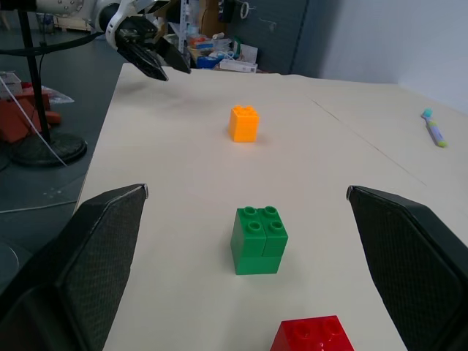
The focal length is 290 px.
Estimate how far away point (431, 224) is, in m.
0.068
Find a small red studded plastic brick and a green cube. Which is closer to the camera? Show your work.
Small red studded plastic brick: at (312, 334), depth ≈ 14.1 cm
Green cube: at (276, 235), depth ≈ 19.7 cm
Comparison: 14.1 < 19.7
Closer to the camera: small red studded plastic brick
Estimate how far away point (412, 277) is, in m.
0.068
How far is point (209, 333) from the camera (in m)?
0.171
